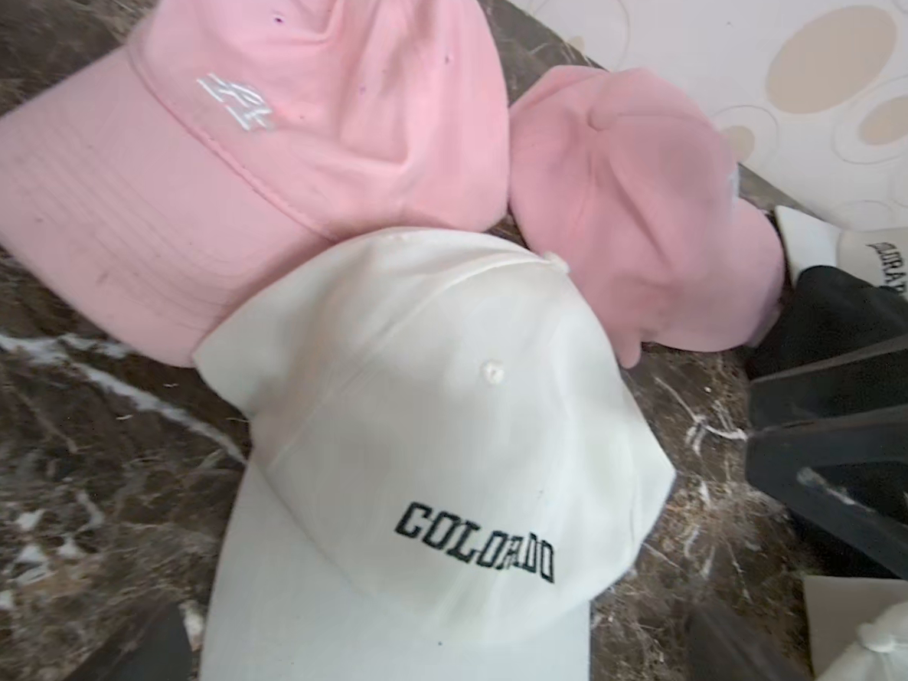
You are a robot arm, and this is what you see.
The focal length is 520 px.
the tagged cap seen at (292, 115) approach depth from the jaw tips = 0.19 m
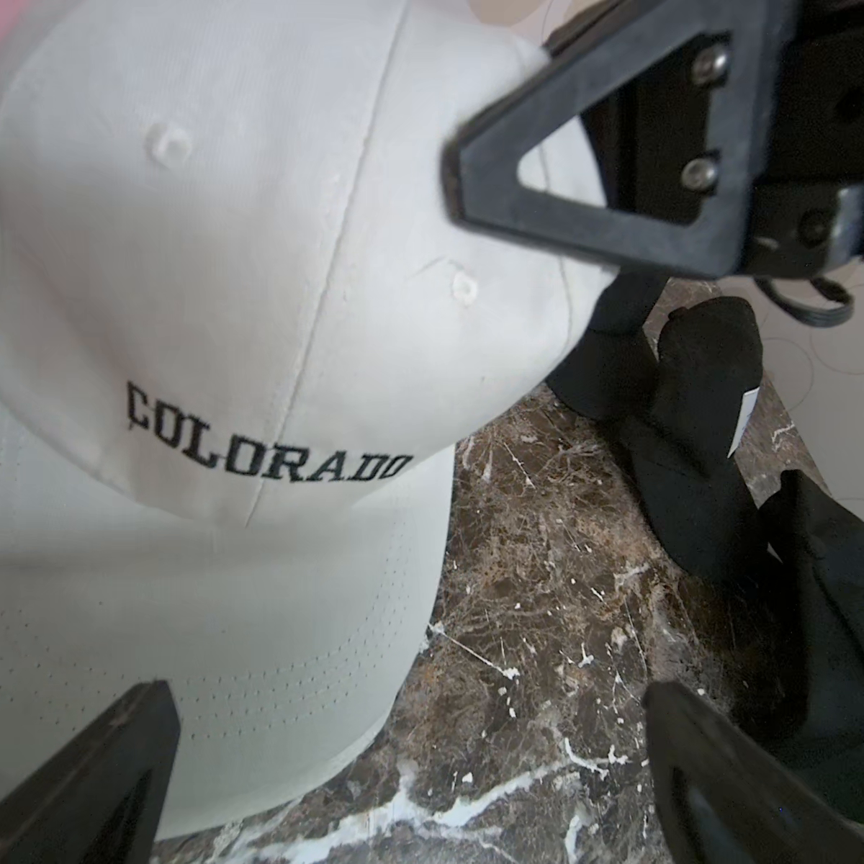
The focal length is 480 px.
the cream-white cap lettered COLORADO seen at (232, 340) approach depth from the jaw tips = 0.04 m
